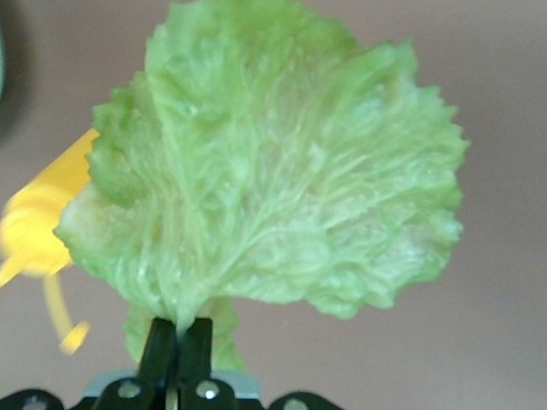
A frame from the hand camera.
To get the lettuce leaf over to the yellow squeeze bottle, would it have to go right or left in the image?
left

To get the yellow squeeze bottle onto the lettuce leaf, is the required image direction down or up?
up

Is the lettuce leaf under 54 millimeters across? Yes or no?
no

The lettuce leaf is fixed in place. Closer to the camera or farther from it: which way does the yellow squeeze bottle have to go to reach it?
closer

